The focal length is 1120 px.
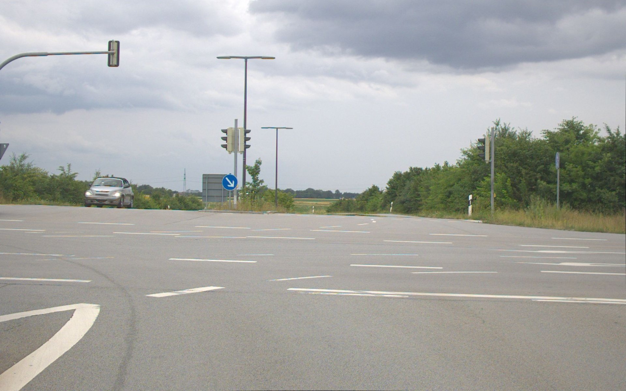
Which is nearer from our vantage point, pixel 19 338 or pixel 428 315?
pixel 19 338

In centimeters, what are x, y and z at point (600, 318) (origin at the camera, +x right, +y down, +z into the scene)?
(316, 138, 1222)

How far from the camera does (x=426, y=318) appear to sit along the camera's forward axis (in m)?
11.9

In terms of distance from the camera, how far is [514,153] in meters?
50.8

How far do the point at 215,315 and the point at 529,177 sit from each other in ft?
126

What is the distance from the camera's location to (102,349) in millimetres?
9427

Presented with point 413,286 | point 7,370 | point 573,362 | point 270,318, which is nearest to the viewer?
point 7,370

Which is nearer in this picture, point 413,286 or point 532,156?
point 413,286

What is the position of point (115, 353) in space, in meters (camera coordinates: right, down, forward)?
(-1.60, 1.32, 9.18)

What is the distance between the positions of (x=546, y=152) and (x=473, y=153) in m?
9.45

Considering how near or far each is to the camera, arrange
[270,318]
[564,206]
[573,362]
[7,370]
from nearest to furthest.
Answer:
[7,370]
[573,362]
[270,318]
[564,206]

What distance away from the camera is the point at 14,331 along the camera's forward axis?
33.3 ft

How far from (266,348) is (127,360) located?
130 centimetres

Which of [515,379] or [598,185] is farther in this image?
[598,185]

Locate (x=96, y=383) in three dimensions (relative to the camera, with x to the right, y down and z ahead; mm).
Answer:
(-1540, 1371, 8010)

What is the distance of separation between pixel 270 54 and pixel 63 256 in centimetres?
3183

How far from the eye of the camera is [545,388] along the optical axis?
8.20m

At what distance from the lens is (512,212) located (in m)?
39.0

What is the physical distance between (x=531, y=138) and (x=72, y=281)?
127ft

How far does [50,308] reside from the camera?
38.4ft

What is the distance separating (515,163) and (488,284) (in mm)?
35063

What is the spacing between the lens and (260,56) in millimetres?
49063

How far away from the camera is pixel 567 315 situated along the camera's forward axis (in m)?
12.4
